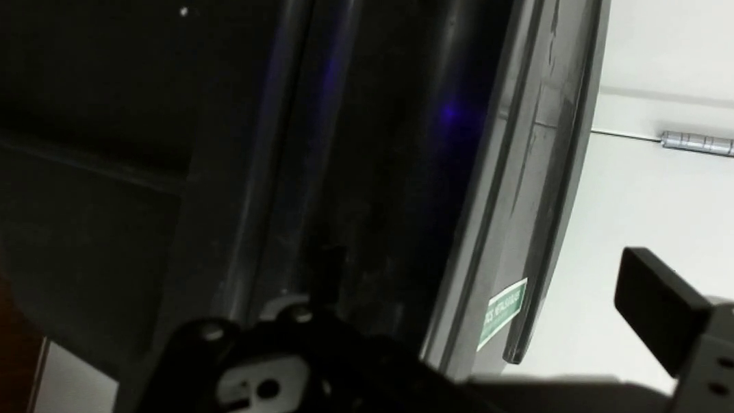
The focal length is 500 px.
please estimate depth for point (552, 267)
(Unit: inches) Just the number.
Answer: 19.3
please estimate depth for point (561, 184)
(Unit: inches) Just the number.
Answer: 17.9
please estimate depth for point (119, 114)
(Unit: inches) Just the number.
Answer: 8.5
